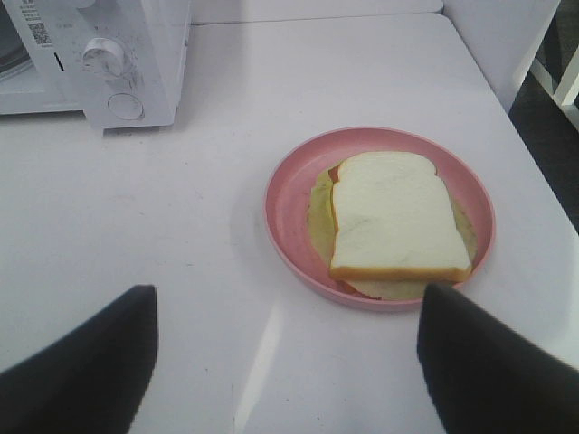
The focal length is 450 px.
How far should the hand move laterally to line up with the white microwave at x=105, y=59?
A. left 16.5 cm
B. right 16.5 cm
A
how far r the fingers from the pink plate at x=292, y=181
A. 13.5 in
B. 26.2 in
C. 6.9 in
A
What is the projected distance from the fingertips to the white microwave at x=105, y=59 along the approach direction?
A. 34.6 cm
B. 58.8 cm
A
